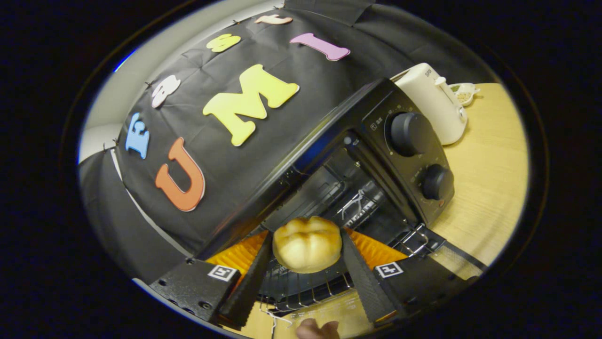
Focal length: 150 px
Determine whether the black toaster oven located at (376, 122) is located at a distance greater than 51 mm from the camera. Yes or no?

yes

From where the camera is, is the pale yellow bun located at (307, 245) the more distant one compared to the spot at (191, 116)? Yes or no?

no

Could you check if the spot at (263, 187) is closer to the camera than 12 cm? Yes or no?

yes

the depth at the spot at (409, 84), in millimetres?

~149 mm

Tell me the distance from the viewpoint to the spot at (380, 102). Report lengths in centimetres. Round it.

~9 cm

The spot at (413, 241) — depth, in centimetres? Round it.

~13 cm

